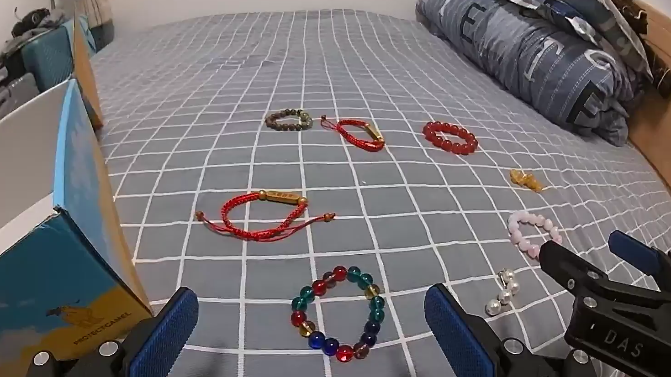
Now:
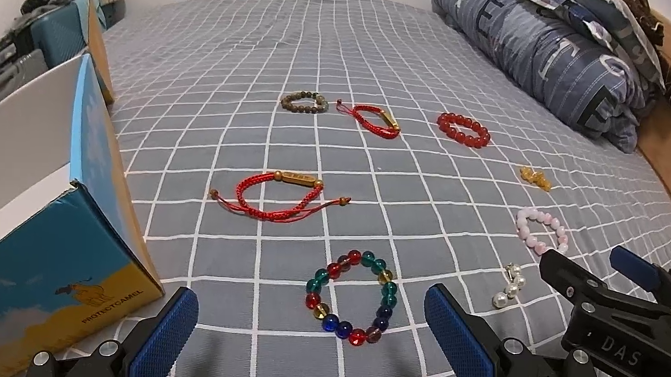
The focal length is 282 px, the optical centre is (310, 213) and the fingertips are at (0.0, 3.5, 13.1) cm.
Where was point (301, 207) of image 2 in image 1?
[286, 225]
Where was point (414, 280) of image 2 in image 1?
[401, 293]
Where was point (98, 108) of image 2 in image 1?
[85, 133]
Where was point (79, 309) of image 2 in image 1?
[70, 330]
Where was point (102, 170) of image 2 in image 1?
[87, 195]
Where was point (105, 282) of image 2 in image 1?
[93, 304]
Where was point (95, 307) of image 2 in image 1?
[86, 329]
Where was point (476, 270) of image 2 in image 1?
[467, 279]
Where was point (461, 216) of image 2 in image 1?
[450, 224]
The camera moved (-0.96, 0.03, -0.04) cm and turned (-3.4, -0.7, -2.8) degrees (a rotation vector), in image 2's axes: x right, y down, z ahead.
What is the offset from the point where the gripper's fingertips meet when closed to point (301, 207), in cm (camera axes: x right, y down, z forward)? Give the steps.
Match in image 1: (286, 225)
Lens distortion: small
Corrected for the turn = (286, 225) rotated by (3.4, 0.7, 2.8) degrees = (289, 207)
Shift in x = 289 - 301 = -12 px
Pixels from centre = 289 - 310 = -21 px
Depth = (focal length * move right - pixels from centre * move ahead) / shift = (282 * (-0.96) - (-21) * (-0.04)) / (-12) = (-270.72 - 0.84) / (-12) = -271.56 / (-12) = 22.6 cm
Right of the camera = (x - centre x) * depth / focal length = (301 - 310) * 22.6 / 282 = -0.7 cm
Down from the camera = (y - centre y) * depth / focal length = (207 - 213) * 22.6 / 282 = -0.5 cm
Offset = (right, down, depth) - fingertips = (-0.7, -0.5, 22.6) - (0.0, 3.5, 13.1) = (-0.7, -4.0, 9.5) cm
Between the fingers? no
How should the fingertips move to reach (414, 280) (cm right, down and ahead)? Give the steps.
Match in image 1: (401, 293)
Lens distortion: too large to triangulate
Depth by eye ~ 18.6 cm
Right of the camera ~ 7.3 cm
Down from the camera ~ 4.8 cm
Offset = (right, down, depth) - fingertips = (7.3, 4.8, 18.6) - (0.0, 3.5, 13.1) = (7.3, 1.3, 5.5) cm
Between the fingers? no
